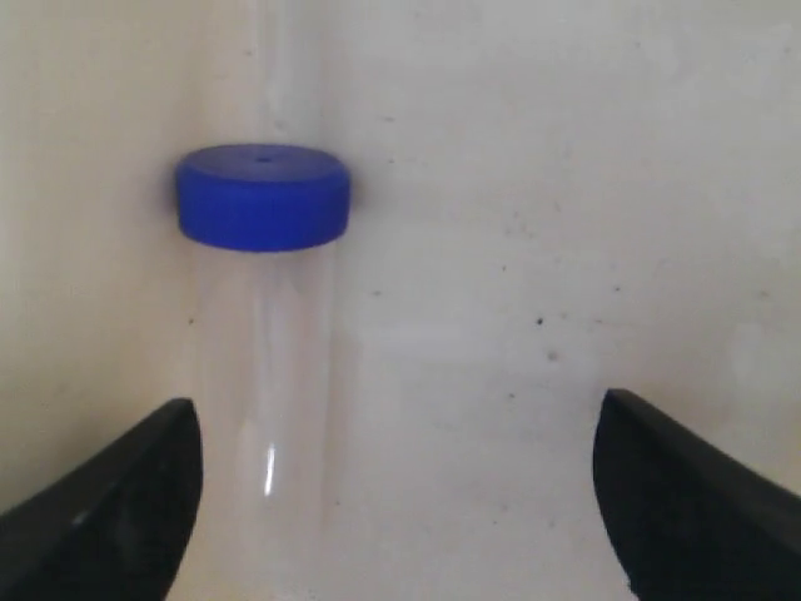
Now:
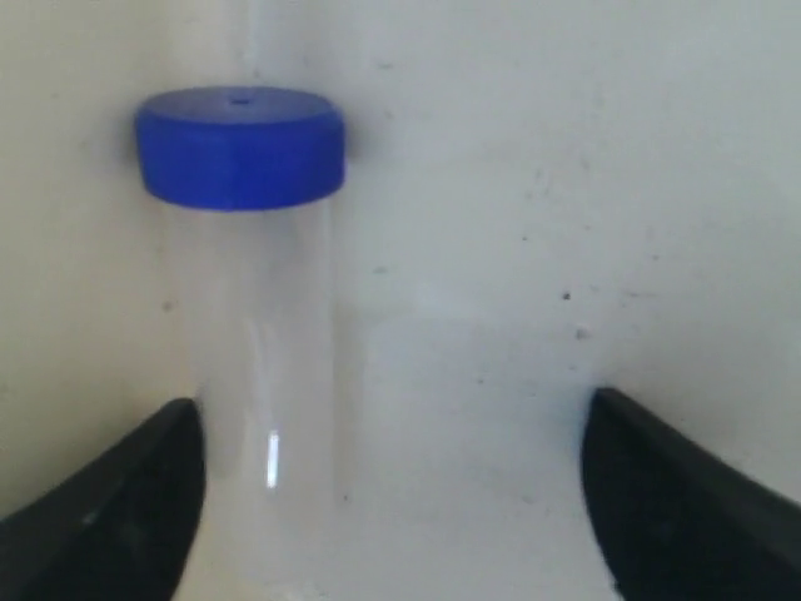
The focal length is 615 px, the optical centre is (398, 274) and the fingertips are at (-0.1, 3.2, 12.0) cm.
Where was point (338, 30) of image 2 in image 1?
[350, 100]
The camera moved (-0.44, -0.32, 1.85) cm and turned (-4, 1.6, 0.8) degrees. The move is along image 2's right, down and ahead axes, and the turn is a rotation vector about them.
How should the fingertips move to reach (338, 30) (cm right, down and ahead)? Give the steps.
Match in image 1: (350, 100)
Lens distortion: small
With the camera's turn undone = (350, 100) rotated by (4, -1.6, -0.8) degrees = (329, 53)
Parallax in y = 53 - 30 = 23 px
Pixels from centre = 53 - 274 = -221 px
Depth = (focal length × move down - pixels from centre × move ahead) / parallax = (615 × (-0.32) - (-221) × 1.85) / 23 = (-196.8 - (-408.85)) / 23 = 212.05 / 23 = 9.2 cm
Right of the camera = (x - centre x) × depth / focal length = (338 - 398) × 9.2 / 615 = -0.9 cm
Down from the camera = (y - centre y) × depth / focal length = (30 - 274) × 9.2 / 615 = -3.7 cm
Offset = (right, down, depth) - fingertips = (-0.9, -3.7, 9.2) - (-0.1, 3.2, 12.0) = (-0.8, -6.9, -2.8) cm
Between the fingers? no
